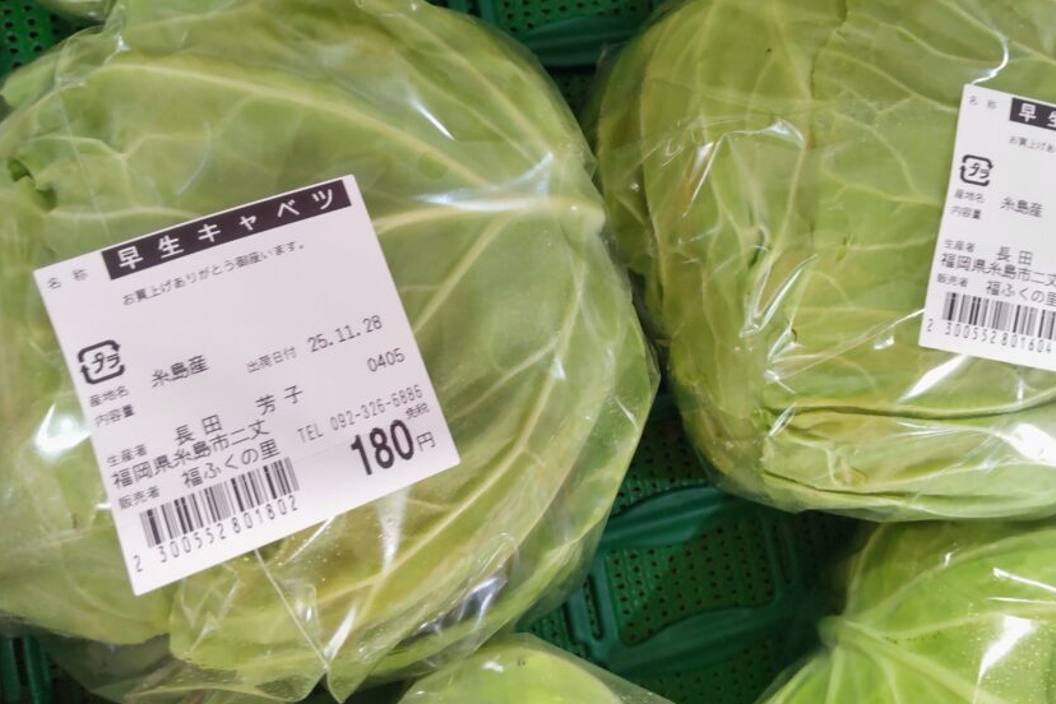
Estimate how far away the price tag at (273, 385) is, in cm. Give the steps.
Edge pixels: (90, 443), (415, 334)
Real size ≈ 5.7 cm
Size in pixels = √((415 - 90)² + (443 - 334)²) = 343 px
Focal length ≈ 850 px
Distance = focal length × real size / size in pixels = 850 × 5.7 / 343 = 14.1 cm
